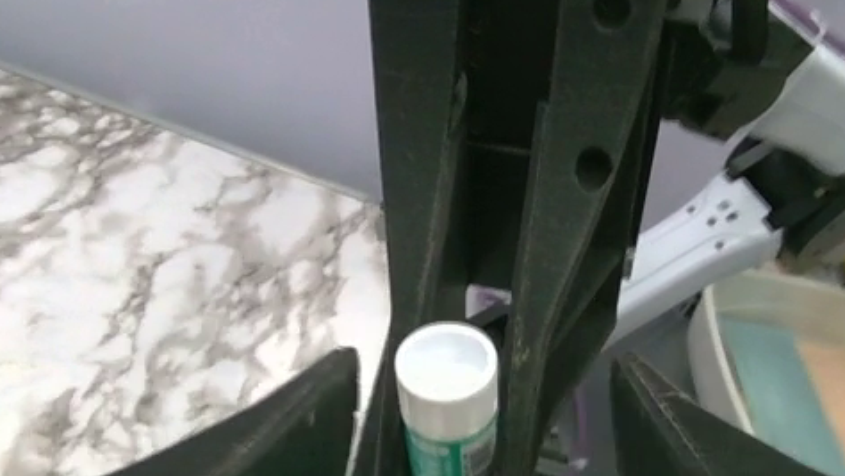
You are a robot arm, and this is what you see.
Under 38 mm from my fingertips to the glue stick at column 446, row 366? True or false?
True.
